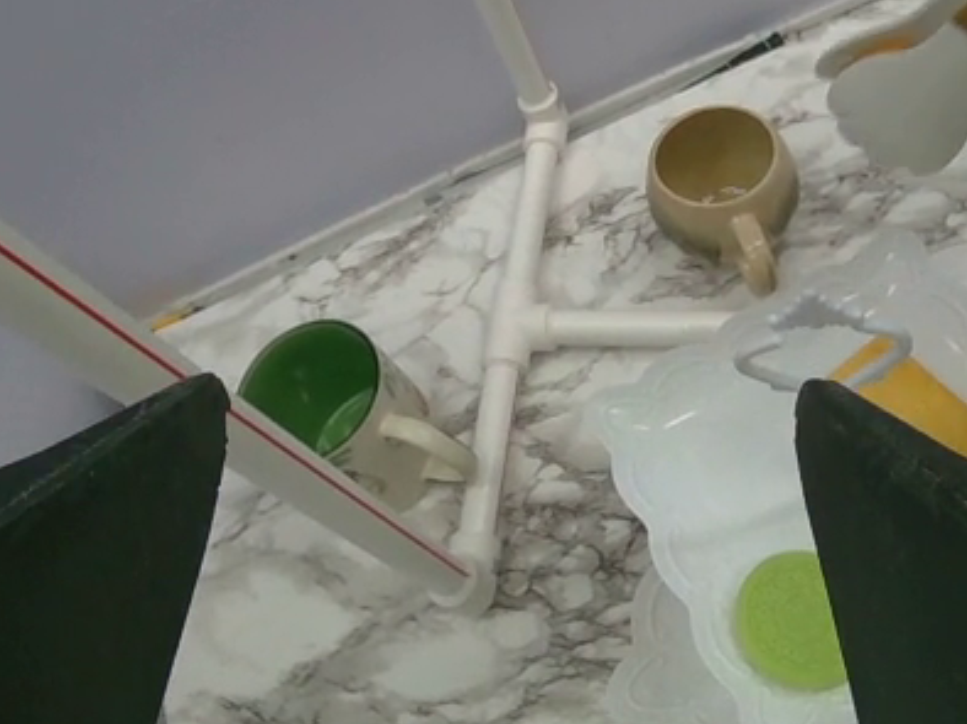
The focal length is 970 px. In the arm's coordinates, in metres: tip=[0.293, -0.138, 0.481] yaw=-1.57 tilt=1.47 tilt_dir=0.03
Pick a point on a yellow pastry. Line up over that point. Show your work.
Yellow pastry: pixel (906, 393)
Where the gripper would land: (702, 672)
Error right in the picture: about 0.081 m
Error up in the picture: about 0.088 m
Picture right, in the arm's axes = (cos(yaw), sin(yaw)) = (cos(-1.57), sin(-1.57)) = (0.001, -1.000)
Picture up, in the arm's axes = (-sin(yaw), cos(yaw)) = (1.000, 0.001)
Move = error right * picture right + error up * picture up = 0.081 * (0.001, -1.000) + 0.088 * (1.000, 0.001) = (0.088, -0.081) m
Target = tip + move = (0.293, -0.138) + (0.088, -0.081) = (0.381, -0.219) m
Distance to move = sqrt(0.088^2 + (-0.081)^2) = 0.120 m
Lined up before moving (within 0.02 m)? 0.120 >= 0.02, so no
